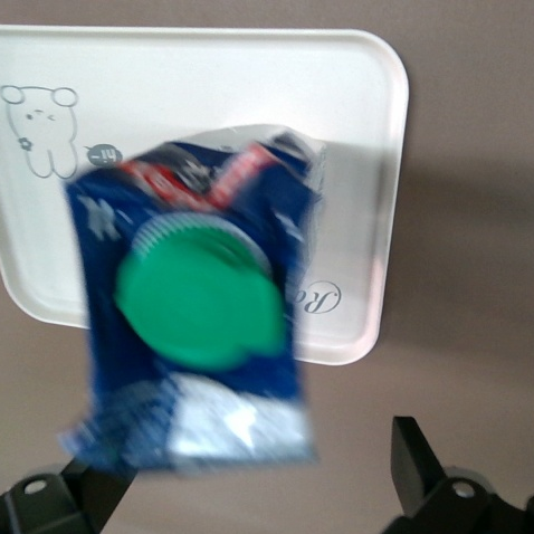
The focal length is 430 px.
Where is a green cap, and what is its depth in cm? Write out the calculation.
Location: (197, 293)
Edge pixels: (167, 221), (226, 369)
Apparent size = √((226 − 167)² + (369 − 221)²) = 159 px
Actual size ≈ 4.3 cm
Distance from the camera = focal length × actual size ÷ apparent size = 430 × 4.3 ÷ 159 = 11.6 cm
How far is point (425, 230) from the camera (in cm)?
27.9
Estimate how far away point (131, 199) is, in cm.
11.5
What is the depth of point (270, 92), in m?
0.262
